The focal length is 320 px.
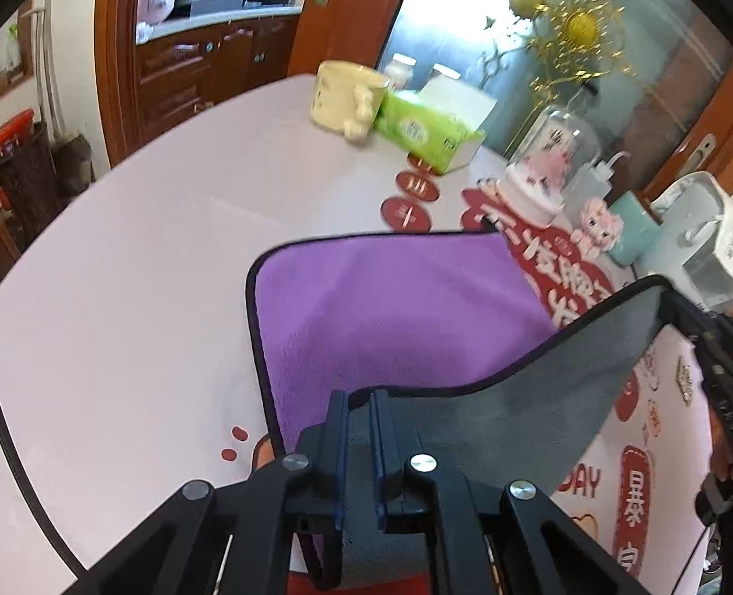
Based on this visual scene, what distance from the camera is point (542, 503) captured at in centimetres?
5.4

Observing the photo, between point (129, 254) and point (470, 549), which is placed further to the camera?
point (129, 254)

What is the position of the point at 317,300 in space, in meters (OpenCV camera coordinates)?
(-0.034, 0.002, 0.227)

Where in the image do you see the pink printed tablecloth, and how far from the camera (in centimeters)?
[137,289], 19.3 centimeters

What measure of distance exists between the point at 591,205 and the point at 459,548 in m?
0.55

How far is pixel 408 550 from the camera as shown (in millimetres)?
127

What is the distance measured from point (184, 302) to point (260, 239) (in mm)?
83

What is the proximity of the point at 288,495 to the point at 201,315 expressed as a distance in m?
0.17

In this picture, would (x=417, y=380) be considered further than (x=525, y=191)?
No

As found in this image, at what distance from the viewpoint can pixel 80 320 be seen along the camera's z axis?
164 mm

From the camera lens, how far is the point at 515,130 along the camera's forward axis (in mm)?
532

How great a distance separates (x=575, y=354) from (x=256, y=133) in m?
0.40

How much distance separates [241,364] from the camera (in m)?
0.19

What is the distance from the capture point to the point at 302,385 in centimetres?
19.0

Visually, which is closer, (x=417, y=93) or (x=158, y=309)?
(x=158, y=309)

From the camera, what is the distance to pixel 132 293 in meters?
0.19

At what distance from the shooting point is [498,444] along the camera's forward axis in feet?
0.54

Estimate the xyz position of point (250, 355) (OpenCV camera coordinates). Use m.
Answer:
(-0.074, 0.037, 0.196)
